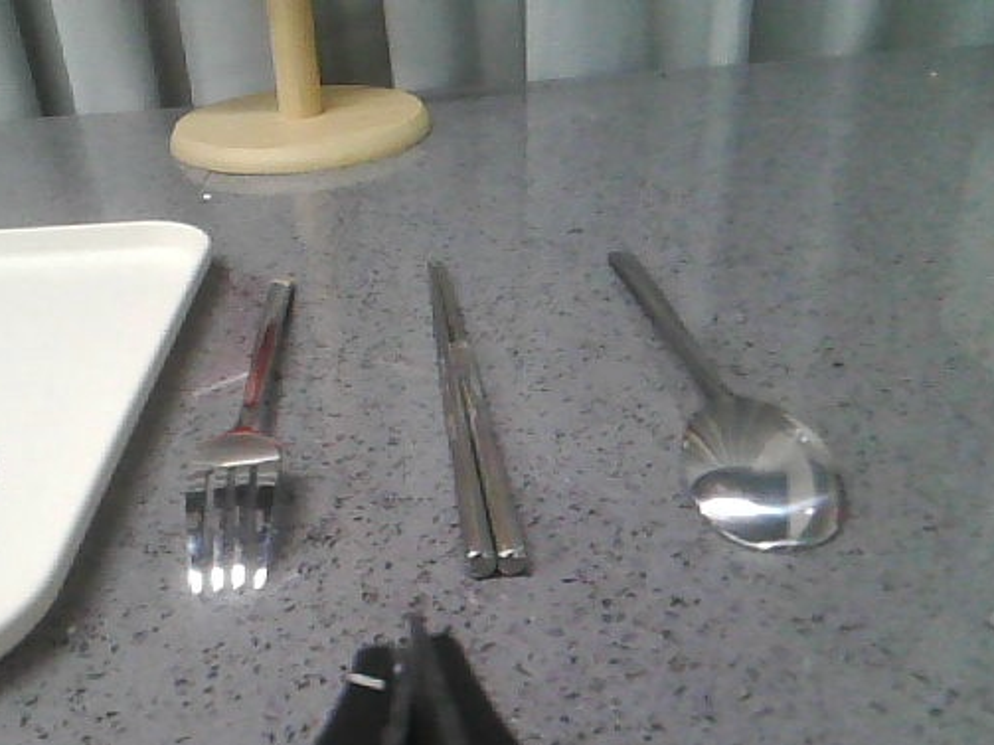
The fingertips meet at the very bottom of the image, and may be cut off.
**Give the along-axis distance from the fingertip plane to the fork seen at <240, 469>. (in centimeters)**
13.4 cm.

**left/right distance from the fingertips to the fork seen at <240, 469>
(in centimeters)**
Left by 4.4 cm.

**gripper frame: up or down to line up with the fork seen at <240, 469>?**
Down.

